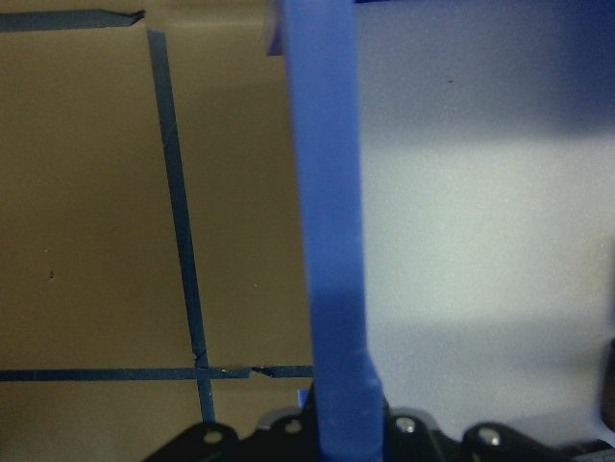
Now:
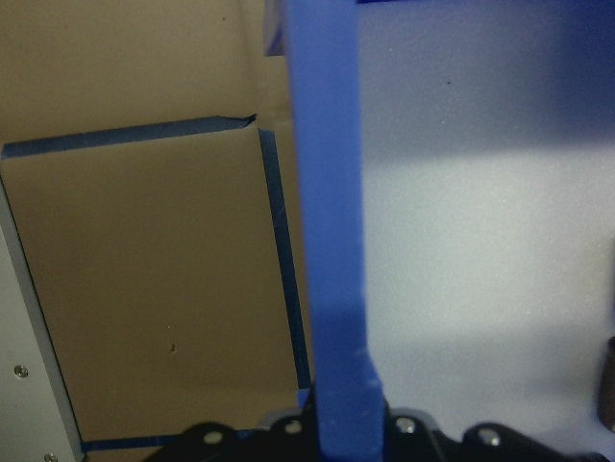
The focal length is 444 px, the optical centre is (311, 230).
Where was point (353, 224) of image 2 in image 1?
moved
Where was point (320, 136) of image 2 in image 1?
moved
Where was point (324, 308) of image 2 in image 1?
moved
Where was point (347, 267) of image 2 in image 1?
moved
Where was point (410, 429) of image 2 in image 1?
on the gripper
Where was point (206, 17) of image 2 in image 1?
out of view
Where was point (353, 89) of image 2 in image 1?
moved
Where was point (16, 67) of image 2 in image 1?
out of view
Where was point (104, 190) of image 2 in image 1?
out of view
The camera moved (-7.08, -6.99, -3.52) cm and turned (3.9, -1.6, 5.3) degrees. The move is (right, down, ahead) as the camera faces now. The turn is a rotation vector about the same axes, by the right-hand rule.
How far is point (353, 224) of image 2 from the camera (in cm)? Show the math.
Same point in image 1: it moved, so can't triangulate
Estimated depth ≈ 9.4 cm
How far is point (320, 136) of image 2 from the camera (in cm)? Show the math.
Same point in image 1: it moved, so can't triangulate
Estimated depth ≈ 8.8 cm
